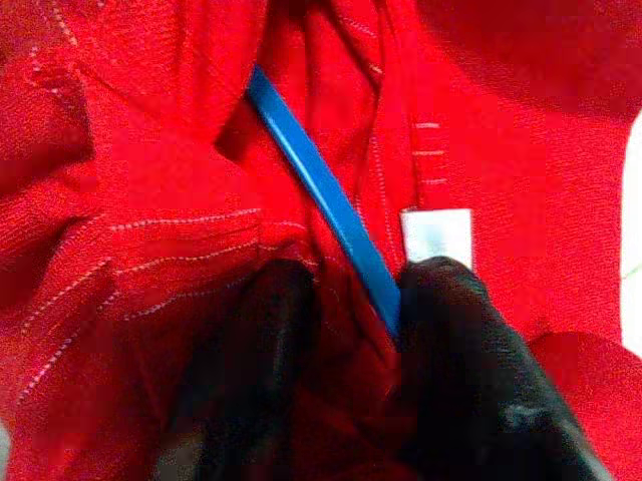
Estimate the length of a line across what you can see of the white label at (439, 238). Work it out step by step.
Physical size ~ 1.7 cm
Edge pixels: (404, 238), (471, 238)
Size in the image = 471 - 404 = 67 px
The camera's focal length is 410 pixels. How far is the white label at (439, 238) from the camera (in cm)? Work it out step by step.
Depth = focal length * physical size / size in the image = 410 * 1.7 / 67 = 10.4 cm
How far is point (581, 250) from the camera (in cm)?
11.4
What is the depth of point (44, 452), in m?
0.076
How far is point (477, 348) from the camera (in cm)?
6.4
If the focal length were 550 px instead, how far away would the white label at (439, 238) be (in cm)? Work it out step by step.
Depth = focal length * physical size / size in the image = 550 * 1.7 / 67 = 14.0 cm
